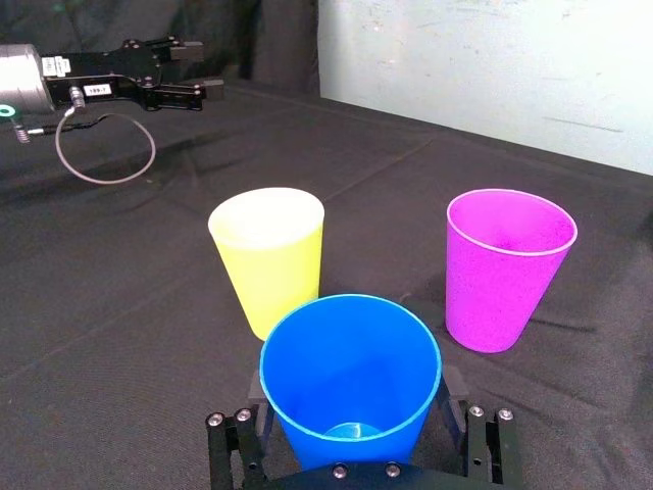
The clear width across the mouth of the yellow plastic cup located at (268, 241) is 5.9 centimeters.
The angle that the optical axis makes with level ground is 35°.
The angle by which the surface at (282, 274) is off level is 80°.
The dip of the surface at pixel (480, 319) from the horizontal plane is 83°.
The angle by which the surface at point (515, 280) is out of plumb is 7°.
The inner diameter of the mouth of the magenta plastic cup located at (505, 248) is 6.1 centimeters.
